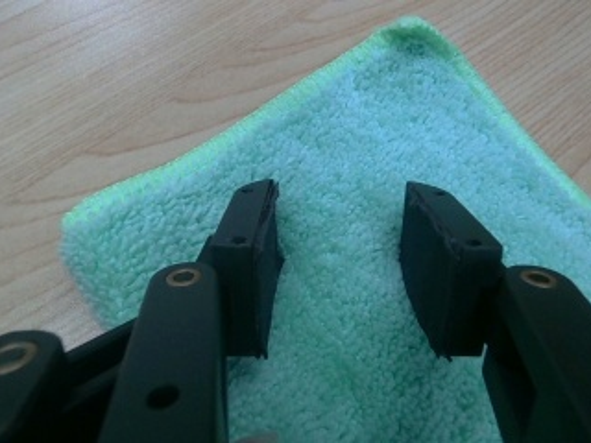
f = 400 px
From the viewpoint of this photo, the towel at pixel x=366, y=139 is 0.11 meters away.
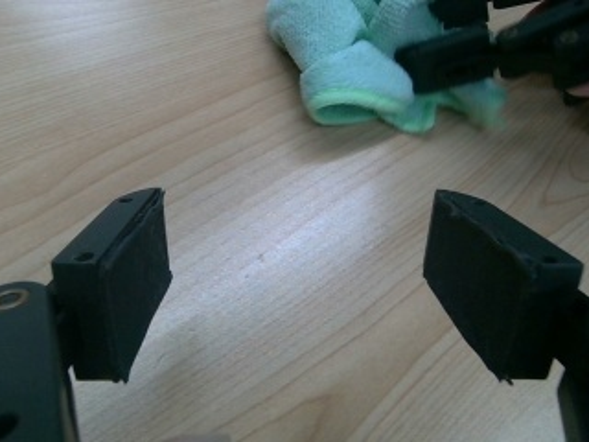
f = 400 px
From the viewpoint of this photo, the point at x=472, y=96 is 0.20 meters away.
